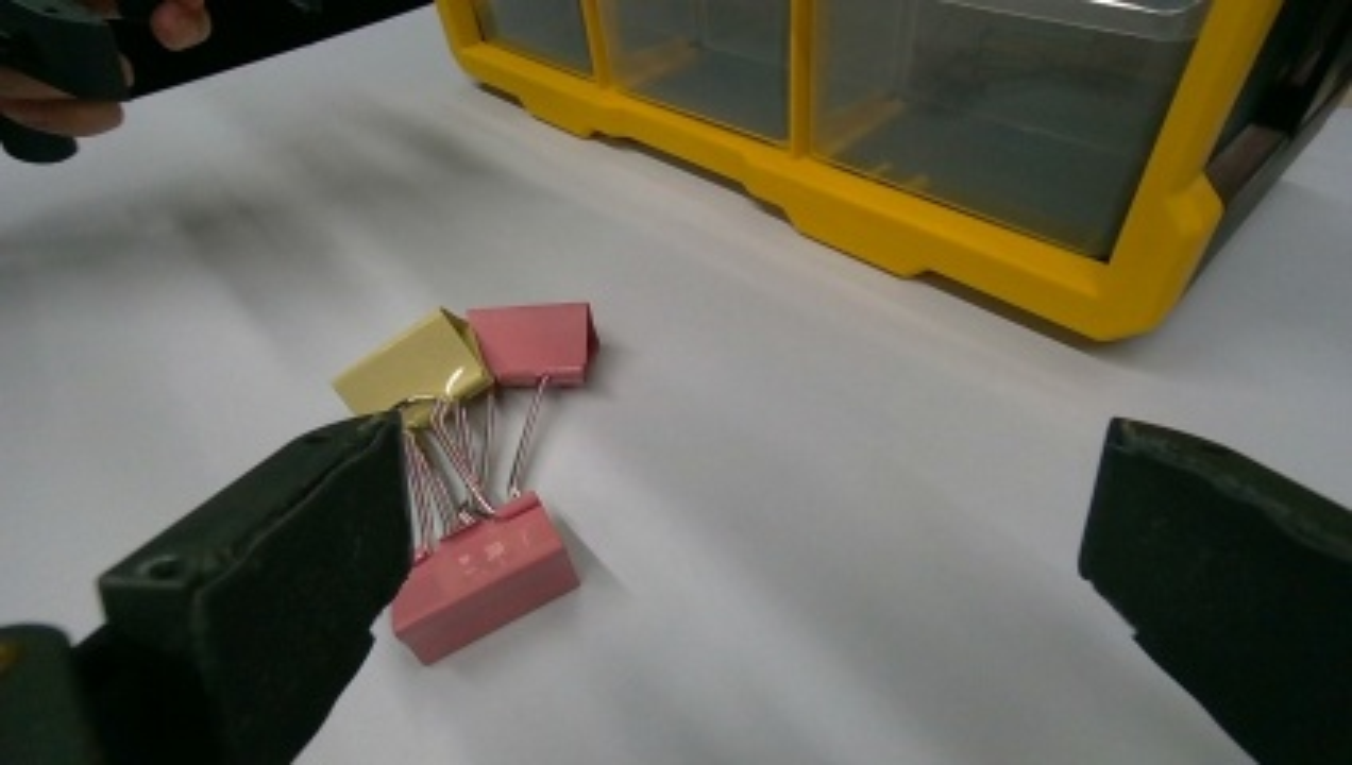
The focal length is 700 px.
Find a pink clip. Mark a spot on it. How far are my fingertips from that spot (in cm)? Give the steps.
Where the fingertips would meet: pixel (730, 423), depth ≈ 11.2 cm
Pink clip: pixel (499, 568), depth ≈ 16.3 cm
Forward = object depth − fingertip depth = 16.3 − 11.2 = 5.1 cm
Right of the fingertips ≈ -5.0 cm
Down from the fingertips ≈ 3.7 cm
Distance = √(forward² + right² + down²) = √(5.1² + (-5.0)² + 3.7²) = 8.0 cm
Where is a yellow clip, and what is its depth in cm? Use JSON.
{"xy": [428, 361], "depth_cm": 21.0}
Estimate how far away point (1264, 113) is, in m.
0.203
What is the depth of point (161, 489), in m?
0.219
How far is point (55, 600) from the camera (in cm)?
19.4
